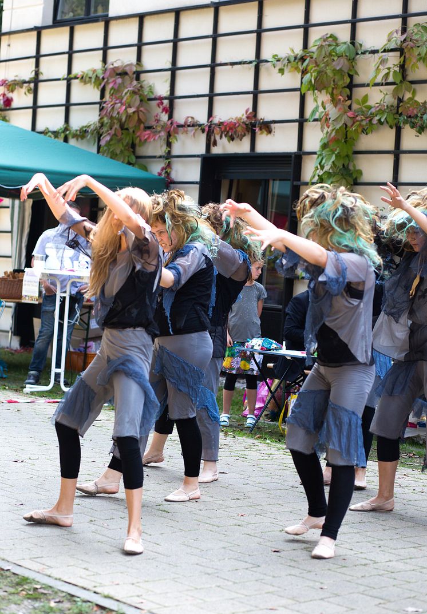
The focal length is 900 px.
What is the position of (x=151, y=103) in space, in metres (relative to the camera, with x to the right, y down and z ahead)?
(-0.87, -2.89, 12.73)

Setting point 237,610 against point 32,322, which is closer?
point 237,610

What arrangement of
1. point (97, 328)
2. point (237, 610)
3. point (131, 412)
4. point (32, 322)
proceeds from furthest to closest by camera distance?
point (32, 322) → point (97, 328) → point (131, 412) → point (237, 610)

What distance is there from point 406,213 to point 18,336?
33.1 ft

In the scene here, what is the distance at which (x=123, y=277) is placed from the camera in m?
4.43

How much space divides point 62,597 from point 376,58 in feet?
27.0

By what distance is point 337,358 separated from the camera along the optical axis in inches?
174

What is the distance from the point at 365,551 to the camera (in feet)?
15.0

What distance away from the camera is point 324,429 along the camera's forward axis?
14.6ft

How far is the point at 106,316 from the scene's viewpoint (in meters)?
4.54

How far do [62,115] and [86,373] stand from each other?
396 inches

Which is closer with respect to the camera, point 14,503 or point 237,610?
point 237,610

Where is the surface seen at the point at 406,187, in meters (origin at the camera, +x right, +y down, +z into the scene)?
(2.18, -1.36, 10.16)

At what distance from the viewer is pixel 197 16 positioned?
12.2 meters

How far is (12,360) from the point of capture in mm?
12688

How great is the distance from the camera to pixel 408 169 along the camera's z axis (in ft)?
33.1

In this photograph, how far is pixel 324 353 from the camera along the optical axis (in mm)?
4473

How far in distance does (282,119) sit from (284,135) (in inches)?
8.1

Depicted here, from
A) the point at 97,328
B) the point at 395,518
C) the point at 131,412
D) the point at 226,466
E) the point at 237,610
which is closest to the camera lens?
the point at 237,610

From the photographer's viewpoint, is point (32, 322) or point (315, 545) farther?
point (32, 322)

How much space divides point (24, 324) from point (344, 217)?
10.5 metres

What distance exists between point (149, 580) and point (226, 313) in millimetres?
2720

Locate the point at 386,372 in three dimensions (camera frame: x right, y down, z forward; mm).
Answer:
(1127, 430, 5855)
